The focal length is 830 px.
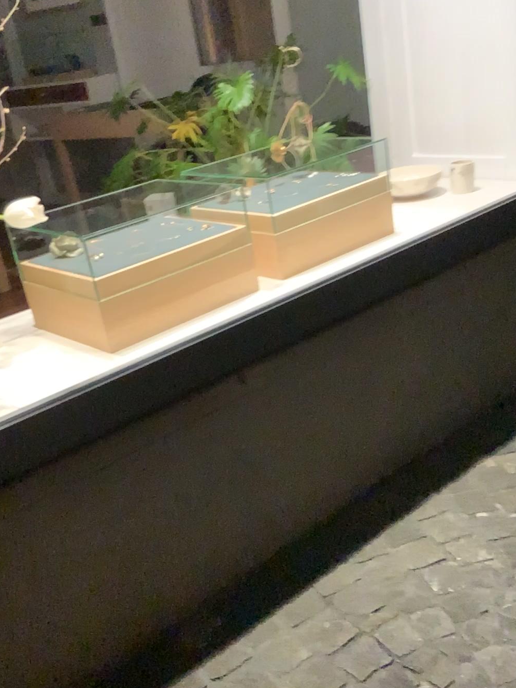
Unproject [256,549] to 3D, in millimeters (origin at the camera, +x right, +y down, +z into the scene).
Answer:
(-4, 532, 2141)

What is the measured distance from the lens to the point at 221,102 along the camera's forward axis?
10.2 ft

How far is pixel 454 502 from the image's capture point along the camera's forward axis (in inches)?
90.2

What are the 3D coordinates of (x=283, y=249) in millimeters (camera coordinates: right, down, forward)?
(70, -256, 2266)

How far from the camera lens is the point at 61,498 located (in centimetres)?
172

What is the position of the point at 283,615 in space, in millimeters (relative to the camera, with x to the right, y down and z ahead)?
(61, 647, 1967)

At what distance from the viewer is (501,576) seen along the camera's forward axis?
1997 mm

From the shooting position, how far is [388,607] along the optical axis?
1.94m

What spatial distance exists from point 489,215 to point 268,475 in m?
1.12

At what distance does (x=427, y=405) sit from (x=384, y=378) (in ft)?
0.80

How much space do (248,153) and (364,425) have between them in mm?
1303

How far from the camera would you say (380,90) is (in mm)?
3179

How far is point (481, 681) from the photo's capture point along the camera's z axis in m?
1.72

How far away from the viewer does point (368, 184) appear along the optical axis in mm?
2441

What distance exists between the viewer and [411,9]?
298 cm

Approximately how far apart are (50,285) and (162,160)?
1.39 metres

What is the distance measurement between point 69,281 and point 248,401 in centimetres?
51

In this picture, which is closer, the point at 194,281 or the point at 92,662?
the point at 92,662

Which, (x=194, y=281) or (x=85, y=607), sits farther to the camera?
(x=194, y=281)

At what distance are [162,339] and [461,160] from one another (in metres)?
1.55
